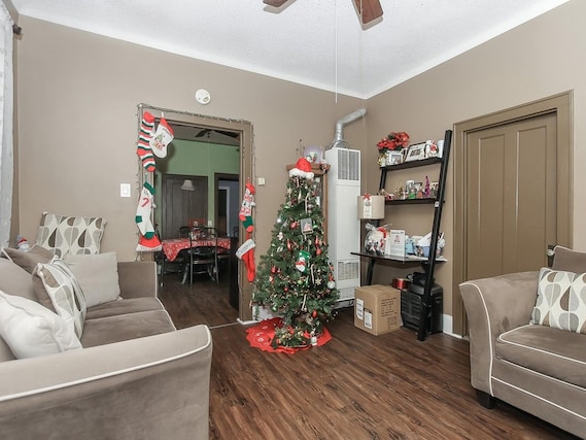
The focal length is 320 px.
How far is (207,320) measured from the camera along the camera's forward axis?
3687mm

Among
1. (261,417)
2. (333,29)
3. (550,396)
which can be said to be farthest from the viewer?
(333,29)

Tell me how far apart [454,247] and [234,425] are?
2.52 meters

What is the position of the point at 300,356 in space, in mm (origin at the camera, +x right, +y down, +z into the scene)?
(66, 1162, 2721)

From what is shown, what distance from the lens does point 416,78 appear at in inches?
140

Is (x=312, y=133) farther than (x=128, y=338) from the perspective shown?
Yes

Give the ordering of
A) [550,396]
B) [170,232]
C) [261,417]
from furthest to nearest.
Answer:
[170,232] > [261,417] > [550,396]

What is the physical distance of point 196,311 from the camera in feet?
13.2

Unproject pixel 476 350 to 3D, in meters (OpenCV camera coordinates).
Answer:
(1.14, 0.81, 1.92)

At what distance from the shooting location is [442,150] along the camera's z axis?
3.17 metres

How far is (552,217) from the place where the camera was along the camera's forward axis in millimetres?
2492

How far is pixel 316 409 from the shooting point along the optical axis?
1960 millimetres

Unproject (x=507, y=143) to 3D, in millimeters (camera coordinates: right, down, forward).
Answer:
(1935, -688, 2790)

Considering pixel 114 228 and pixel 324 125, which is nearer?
pixel 114 228

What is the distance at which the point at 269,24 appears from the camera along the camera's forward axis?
111 inches

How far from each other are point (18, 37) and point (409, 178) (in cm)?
386

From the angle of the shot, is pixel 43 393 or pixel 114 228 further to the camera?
pixel 114 228

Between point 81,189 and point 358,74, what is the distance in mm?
3163

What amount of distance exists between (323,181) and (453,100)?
5.23 feet

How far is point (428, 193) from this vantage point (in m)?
3.32

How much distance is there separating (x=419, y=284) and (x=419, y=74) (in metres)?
2.32

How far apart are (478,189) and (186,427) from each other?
3059 mm

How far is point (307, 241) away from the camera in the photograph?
3.09 meters
